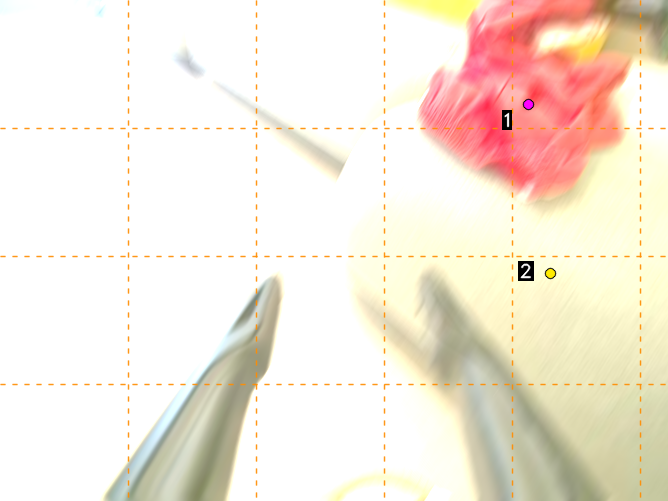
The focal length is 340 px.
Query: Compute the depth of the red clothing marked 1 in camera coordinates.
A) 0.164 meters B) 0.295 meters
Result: B
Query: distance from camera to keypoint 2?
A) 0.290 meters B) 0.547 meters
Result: A
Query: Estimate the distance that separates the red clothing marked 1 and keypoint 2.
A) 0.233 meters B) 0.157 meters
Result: B
